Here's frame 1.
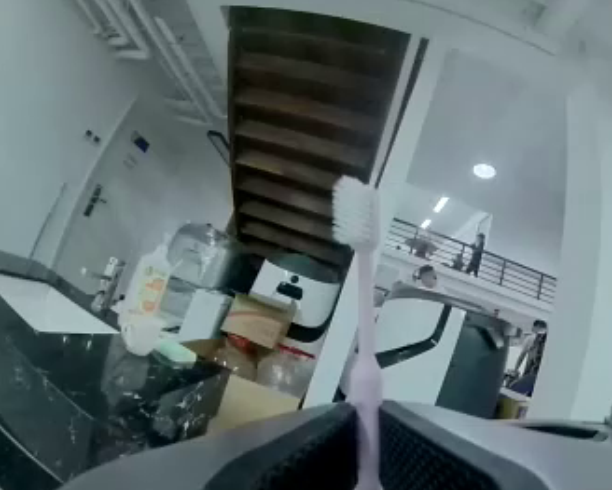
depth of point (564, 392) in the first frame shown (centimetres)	63.8
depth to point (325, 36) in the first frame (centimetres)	166.4
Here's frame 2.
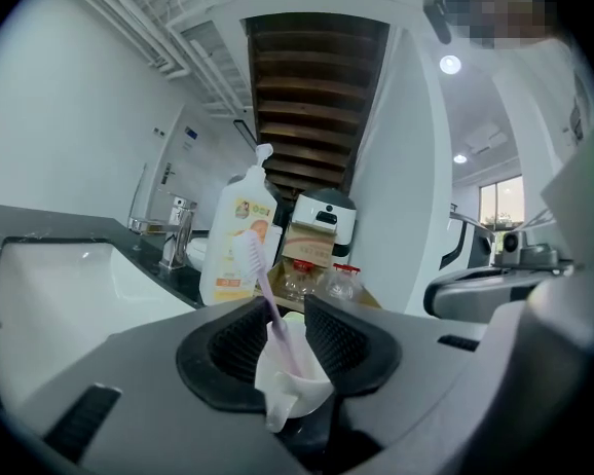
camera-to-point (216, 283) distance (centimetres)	24.1
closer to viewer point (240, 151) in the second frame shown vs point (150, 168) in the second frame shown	point (150, 168) in the second frame shown
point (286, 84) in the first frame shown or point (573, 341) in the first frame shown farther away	point (286, 84) in the first frame shown
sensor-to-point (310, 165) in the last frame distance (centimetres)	206.7
